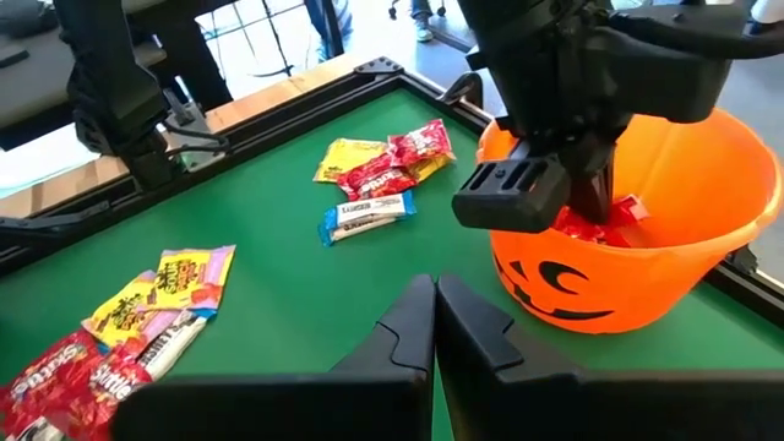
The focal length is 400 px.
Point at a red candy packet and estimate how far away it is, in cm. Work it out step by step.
Position in the image: (376, 179)
Opposite edges: (348, 194), (401, 168)
Apparent size = √((401 - 348)² + (194 - 168)²) = 59 px
Physical size ≈ 6.8 cm
Distance from the camera = focal length × physical size / apparent size = 400 × 6.8 / 59 = 46.1 cm
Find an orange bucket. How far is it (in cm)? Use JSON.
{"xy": [701, 169], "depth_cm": 29.0}
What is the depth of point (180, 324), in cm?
37.0
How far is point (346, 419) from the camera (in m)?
0.035
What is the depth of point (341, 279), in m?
0.388
